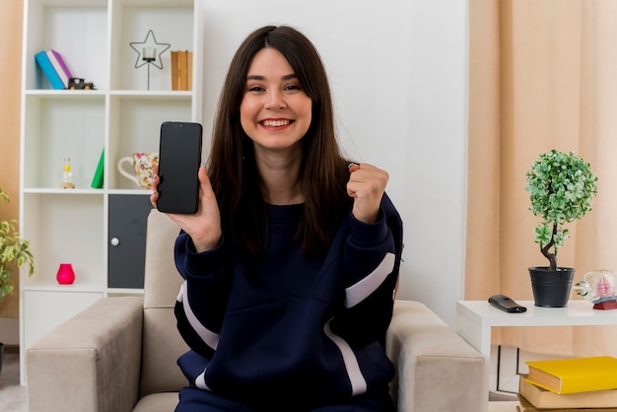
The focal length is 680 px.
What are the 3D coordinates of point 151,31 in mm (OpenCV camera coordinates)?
(-639, -711, 2770)

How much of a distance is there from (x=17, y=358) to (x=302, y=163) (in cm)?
208

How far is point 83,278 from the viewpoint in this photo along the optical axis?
2.87m

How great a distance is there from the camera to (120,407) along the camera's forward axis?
4.86 feet

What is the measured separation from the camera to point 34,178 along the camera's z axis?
8.95 ft

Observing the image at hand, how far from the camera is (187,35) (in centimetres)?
278

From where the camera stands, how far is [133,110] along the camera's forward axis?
9.14ft

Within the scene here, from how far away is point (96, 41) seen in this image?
2.84m

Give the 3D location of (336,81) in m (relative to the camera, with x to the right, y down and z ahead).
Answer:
(0.11, -0.49, 2.68)

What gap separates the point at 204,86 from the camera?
2.71 metres

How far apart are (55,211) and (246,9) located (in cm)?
116

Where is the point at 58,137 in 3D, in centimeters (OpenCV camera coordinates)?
(-104, -29, 285)

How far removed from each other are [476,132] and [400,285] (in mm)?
649

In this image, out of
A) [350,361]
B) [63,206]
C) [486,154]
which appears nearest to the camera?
[350,361]

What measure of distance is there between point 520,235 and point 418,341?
3.75ft

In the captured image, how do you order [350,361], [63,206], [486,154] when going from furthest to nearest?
1. [63,206]
2. [486,154]
3. [350,361]

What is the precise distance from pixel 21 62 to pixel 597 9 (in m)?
2.25

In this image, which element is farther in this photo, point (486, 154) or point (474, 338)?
point (486, 154)

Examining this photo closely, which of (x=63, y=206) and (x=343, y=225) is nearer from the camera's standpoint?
(x=343, y=225)

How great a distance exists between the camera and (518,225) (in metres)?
2.39

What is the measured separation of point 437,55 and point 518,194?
1.98ft

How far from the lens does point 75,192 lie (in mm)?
2596
